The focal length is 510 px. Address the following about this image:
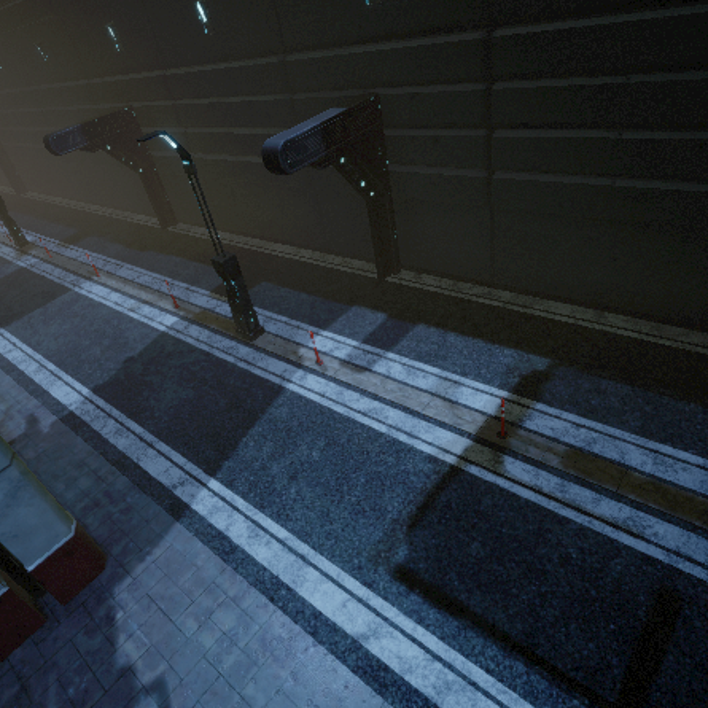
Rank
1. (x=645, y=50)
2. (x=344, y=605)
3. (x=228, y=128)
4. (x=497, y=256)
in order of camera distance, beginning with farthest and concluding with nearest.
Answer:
(x=228, y=128) > (x=497, y=256) > (x=645, y=50) > (x=344, y=605)

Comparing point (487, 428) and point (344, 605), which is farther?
point (487, 428)

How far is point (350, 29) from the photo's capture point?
1242 cm

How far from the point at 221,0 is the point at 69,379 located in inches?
454

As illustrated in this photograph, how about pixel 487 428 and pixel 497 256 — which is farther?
pixel 497 256

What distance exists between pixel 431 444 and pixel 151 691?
6156 mm

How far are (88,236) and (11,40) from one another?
9.69 meters

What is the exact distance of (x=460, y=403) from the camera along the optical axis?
1082cm

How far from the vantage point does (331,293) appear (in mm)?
15278

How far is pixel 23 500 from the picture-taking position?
7307 millimetres

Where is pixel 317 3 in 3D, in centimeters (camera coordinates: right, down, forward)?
(-94, -853, 1258)

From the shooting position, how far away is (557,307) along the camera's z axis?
1282 cm

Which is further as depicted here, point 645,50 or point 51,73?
point 51,73

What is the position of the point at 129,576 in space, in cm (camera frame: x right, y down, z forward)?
(-400, 395, 869)

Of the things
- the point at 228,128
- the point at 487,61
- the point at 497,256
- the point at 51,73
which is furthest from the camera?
the point at 51,73

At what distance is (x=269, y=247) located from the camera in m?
18.7

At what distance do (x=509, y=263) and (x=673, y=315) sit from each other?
3782 mm

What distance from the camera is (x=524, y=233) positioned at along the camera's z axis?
1269cm

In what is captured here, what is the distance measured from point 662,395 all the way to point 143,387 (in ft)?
38.8

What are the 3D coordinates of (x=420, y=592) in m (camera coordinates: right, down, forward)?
(0.99, 3.63, 7.74)

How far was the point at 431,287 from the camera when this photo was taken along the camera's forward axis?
14.6 meters

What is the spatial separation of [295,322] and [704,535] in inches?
399

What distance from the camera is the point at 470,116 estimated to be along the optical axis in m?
11.6
